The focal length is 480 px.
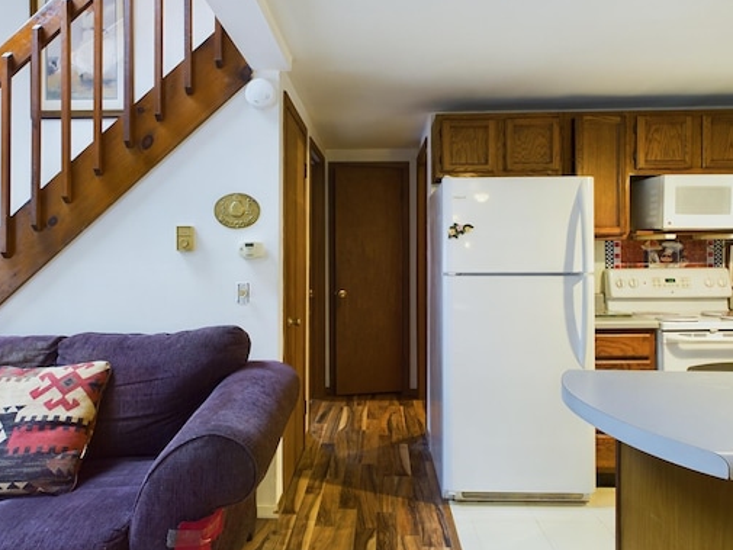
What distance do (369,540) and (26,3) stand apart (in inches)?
150

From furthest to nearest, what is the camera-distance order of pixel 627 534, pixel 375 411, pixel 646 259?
pixel 375 411
pixel 646 259
pixel 627 534

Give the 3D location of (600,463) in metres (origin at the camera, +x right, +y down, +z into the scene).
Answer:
(1.28, 1.03, 2.68)

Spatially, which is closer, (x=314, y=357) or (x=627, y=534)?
(x=627, y=534)

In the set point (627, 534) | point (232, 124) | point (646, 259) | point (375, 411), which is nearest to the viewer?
point (627, 534)

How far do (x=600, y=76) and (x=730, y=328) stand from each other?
4.91ft

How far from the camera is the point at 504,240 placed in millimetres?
2469

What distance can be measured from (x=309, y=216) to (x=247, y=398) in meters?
2.44

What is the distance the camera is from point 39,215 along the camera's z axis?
220 centimetres

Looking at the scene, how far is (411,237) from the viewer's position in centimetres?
448

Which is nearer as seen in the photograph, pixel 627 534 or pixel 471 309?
pixel 627 534

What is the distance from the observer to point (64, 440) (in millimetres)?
1571

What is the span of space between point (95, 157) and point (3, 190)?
0.42 metres

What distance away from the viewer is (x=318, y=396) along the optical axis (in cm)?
446

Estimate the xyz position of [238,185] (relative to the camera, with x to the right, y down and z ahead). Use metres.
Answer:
(-0.60, -0.43, 2.26)

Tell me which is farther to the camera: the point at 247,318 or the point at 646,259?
the point at 646,259

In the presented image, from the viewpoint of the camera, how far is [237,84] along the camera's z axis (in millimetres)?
2249

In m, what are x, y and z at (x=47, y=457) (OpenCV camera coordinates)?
(-1.01, 0.58, 1.53)

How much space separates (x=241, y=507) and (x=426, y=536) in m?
0.90

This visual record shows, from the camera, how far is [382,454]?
3.15 meters

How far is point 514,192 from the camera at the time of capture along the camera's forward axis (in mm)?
2458

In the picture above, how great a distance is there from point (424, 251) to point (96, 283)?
241 centimetres

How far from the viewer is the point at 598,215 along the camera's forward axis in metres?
2.86
